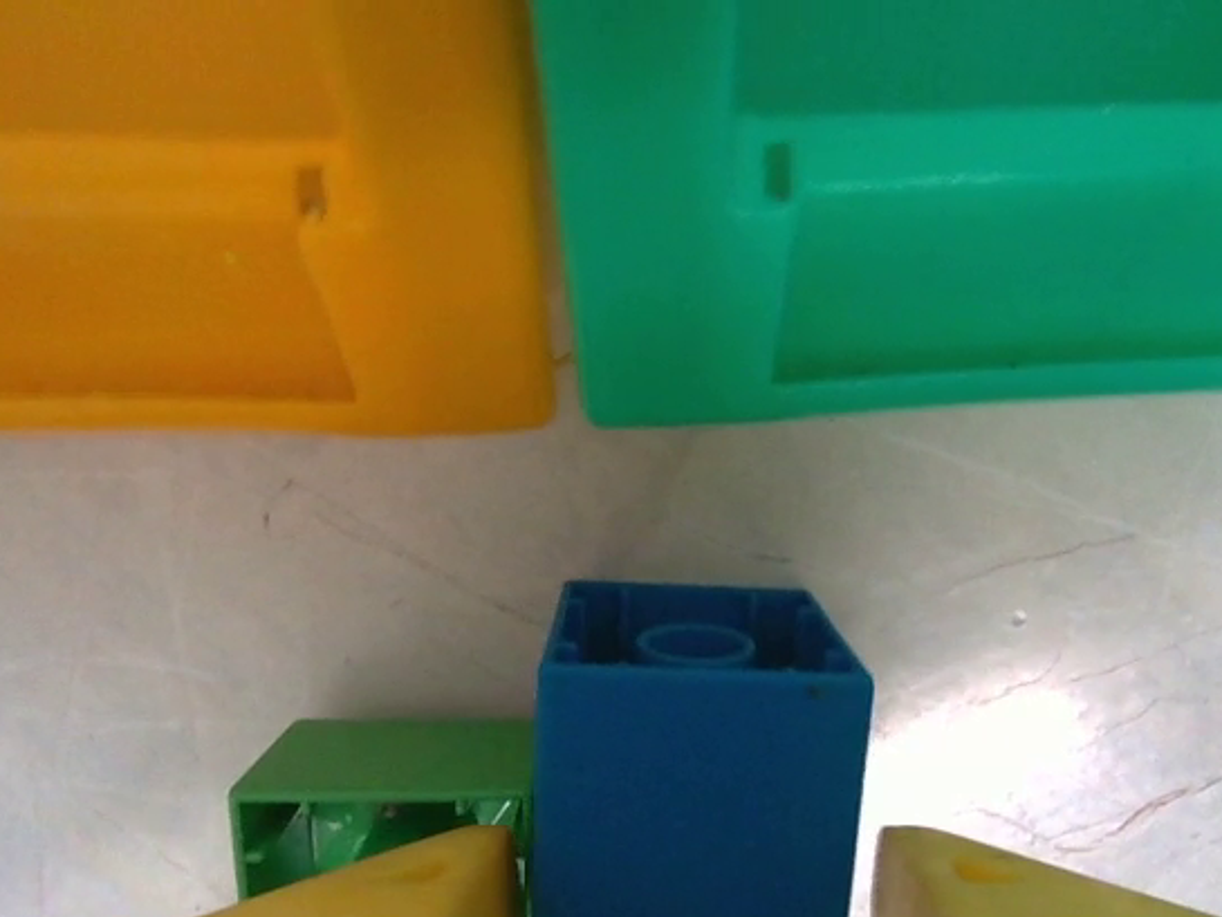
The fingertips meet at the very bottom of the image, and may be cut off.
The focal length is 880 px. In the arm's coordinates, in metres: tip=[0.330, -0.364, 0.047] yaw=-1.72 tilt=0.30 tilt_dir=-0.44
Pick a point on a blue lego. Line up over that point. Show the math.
Blue lego: at (700, 718)
Going straight down, the gripper lands at: (698, 873)
Error right in the image ≈ 0.000 m
Error up in the image ≈ 0.019 m
Image right, in the arm's axes = (cos(yaw), sin(yaw)) = (cos(-1.72), sin(-1.72)) = (-0.149, -0.989)
Image up, in the arm's axes = (-sin(yaw), cos(yaw)) = (0.989, -0.149)
Move = error right * image right + error up * image up = 0.000 * (-0.149, -0.989) + 0.019 * (0.989, -0.149) = (0.019, -0.003) m
New position = tip + move = (0.330, -0.364) + (0.019, -0.003) = (0.349, -0.367) m
Distance to move = sqrt(0.019^2 + (-0.003)^2) = 0.019 m
Lined up before the move (within 0.02 m)? 0.019 < 0.02, so yes
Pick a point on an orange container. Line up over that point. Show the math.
Orange container: at (263, 214)
Going straight down, the gripper lands at: (698, 873)
Error right in the image ≈ -0.029 m
Error up in the image ≈ 0.061 m
Image right, in the arm's axes = (cos(yaw), sin(yaw)) = (cos(-1.72), sin(-1.72)) = (-0.149, -0.989)
Image up, in the arm's axes = (-sin(yaw), cos(yaw)) = (0.989, -0.149)
Move = error right * image right + error up * image up = -0.029 * (-0.149, -0.989) + 0.061 * (0.989, -0.149) = (0.065, 0.020) m
New position = tip + move = (0.330, -0.364) + (0.065, 0.020) = (0.395, -0.344) m
Distance to move = sqrt(0.065^2 + 0.020^2) = 0.068 m
Lined up before the move (within 0.02 m)? 0.068 >= 0.02, so no
